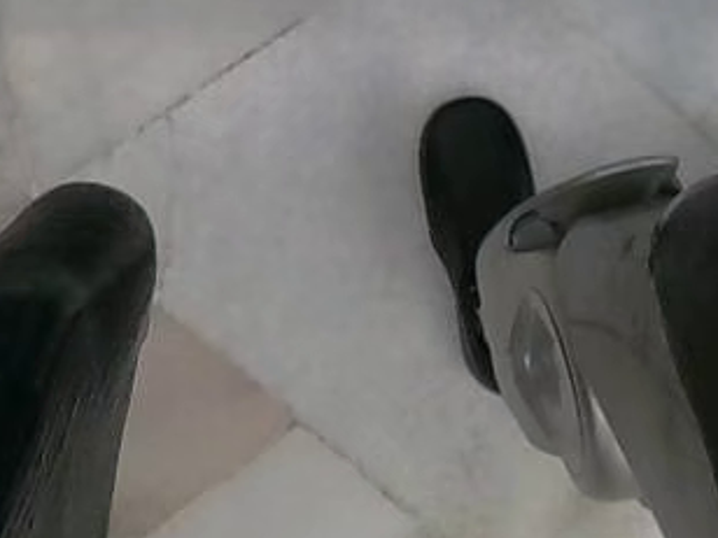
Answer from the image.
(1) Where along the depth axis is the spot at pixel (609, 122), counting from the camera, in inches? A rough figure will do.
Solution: Around 24 inches.
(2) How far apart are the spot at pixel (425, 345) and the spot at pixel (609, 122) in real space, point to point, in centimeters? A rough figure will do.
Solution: Around 19 centimeters.
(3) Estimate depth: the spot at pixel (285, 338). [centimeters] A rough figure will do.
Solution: Around 62 centimeters.
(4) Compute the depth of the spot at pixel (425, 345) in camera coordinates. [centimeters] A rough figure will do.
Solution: Around 62 centimeters.
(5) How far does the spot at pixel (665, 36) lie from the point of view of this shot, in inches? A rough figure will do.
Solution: Around 23 inches.
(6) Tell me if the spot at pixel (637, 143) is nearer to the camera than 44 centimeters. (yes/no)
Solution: No.
